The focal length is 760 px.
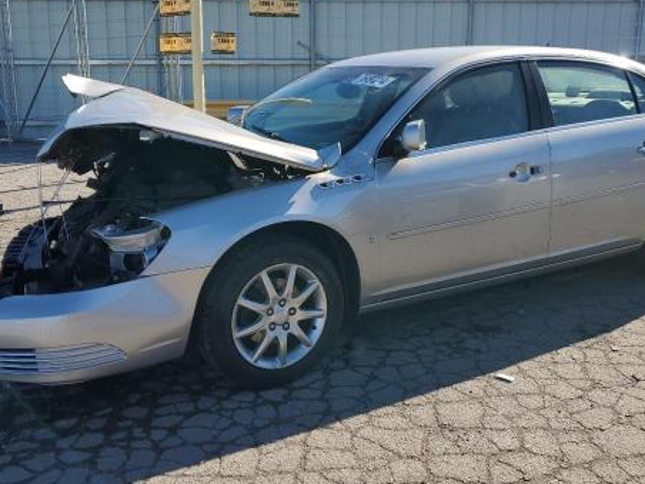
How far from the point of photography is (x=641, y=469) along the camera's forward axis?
9.89 ft

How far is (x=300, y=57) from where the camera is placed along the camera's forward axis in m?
13.5

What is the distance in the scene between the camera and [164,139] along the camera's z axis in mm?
4047

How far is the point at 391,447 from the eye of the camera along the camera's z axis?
320 cm

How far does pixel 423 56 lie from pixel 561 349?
191 cm

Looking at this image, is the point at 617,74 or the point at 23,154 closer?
the point at 617,74

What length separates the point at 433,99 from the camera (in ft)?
13.6

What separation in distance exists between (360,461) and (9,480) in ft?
4.57

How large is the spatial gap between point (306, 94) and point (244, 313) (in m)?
1.76

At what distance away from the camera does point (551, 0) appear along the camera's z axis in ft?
45.9

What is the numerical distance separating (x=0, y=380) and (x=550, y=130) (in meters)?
3.28

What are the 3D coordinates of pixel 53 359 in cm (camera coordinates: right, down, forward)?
(-115, 50, 322)

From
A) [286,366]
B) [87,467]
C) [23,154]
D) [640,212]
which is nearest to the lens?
[87,467]

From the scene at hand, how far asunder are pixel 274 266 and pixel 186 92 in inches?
424

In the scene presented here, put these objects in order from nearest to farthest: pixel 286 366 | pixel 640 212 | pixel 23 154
1. pixel 286 366
2. pixel 640 212
3. pixel 23 154

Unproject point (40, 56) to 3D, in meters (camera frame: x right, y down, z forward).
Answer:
(-5.15, -3.39, 13.76)

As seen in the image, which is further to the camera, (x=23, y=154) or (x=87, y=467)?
(x=23, y=154)

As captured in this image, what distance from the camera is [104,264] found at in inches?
144

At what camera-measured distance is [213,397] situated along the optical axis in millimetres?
3684

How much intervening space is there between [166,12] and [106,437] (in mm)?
7380

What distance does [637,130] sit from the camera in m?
4.82

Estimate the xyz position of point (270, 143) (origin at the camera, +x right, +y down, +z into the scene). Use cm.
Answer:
(-25, -48, 368)

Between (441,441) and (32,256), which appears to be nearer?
(441,441)
